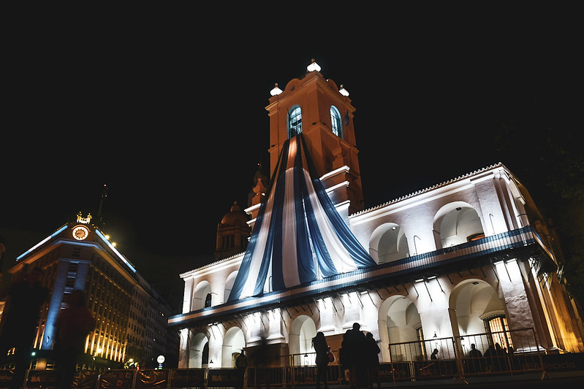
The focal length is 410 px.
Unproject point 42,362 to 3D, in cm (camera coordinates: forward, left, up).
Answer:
(4922, 2989, -2016)

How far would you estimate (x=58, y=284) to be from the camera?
55.4 m

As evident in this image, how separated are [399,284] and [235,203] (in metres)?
40.1

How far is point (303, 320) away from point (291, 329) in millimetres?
1069

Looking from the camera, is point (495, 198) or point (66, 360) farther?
point (495, 198)

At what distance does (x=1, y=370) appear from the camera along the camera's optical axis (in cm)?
1468

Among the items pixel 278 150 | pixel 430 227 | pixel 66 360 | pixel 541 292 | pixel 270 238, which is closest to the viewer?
pixel 66 360

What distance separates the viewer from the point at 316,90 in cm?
3569

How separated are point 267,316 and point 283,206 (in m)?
7.62

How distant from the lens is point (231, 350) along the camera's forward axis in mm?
30531

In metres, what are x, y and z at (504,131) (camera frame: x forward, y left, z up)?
(17.41, -9.02, 2.70)

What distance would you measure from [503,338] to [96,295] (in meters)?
55.4

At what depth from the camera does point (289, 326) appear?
26.4 metres

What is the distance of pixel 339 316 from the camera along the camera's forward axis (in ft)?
79.8

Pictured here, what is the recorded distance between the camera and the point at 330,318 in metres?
24.7

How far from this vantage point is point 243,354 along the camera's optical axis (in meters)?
15.4

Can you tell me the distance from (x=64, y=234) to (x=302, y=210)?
46106 mm

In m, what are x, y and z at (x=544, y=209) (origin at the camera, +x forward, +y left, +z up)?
(19.72, -12.15, -0.70)

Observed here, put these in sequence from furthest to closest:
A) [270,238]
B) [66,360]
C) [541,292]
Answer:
1. [270,238]
2. [541,292]
3. [66,360]

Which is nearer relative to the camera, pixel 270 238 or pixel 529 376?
pixel 529 376

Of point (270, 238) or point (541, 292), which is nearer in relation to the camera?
point (541, 292)

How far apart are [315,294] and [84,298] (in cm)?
1789

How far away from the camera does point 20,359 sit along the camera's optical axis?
709 cm
